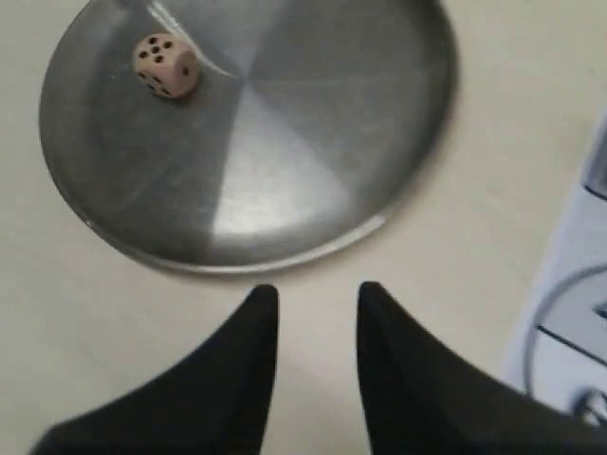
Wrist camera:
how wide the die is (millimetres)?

Something like 43 mm.

